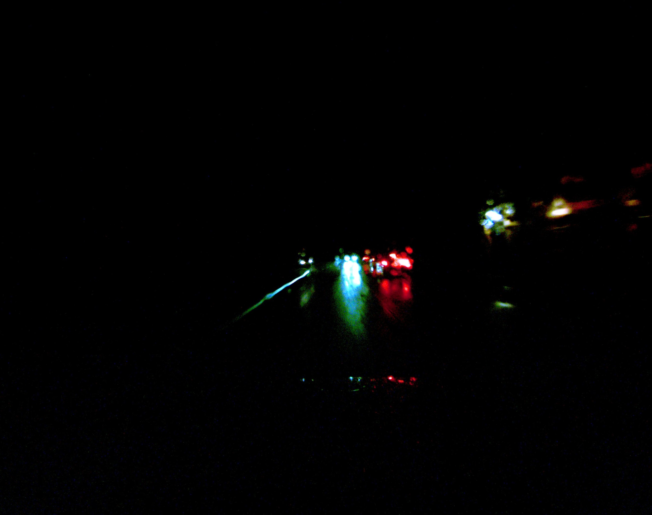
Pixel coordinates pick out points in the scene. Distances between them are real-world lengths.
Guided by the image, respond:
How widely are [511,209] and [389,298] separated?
1667 centimetres

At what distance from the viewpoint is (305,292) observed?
1113cm

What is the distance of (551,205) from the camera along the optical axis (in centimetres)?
1659

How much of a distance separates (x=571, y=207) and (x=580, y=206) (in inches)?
17.4

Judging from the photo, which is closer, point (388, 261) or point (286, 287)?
point (286, 287)

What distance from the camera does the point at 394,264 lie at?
15663mm

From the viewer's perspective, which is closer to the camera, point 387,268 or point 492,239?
point 387,268

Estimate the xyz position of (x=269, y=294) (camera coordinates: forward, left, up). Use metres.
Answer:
(10.26, 2.58, -1.52)

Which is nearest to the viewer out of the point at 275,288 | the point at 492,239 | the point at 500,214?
the point at 275,288

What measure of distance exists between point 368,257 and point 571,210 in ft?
70.7

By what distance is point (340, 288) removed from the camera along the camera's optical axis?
11683 mm

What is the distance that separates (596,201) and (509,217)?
4656 mm

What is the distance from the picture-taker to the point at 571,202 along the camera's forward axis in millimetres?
16137

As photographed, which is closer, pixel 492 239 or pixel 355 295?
pixel 355 295

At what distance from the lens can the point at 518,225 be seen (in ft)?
57.4

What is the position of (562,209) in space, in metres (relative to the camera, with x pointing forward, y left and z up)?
(16.36, -16.80, 3.62)

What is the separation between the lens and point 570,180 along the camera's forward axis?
16.1 meters

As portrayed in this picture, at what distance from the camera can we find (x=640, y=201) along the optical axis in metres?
14.8

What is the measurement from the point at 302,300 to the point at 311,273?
13.4 m

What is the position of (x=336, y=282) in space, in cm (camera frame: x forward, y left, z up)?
(1396, -55, -138)

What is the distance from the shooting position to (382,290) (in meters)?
10.3

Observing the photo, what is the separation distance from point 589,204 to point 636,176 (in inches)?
111

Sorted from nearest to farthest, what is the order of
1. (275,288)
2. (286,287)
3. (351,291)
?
(351,291)
(275,288)
(286,287)
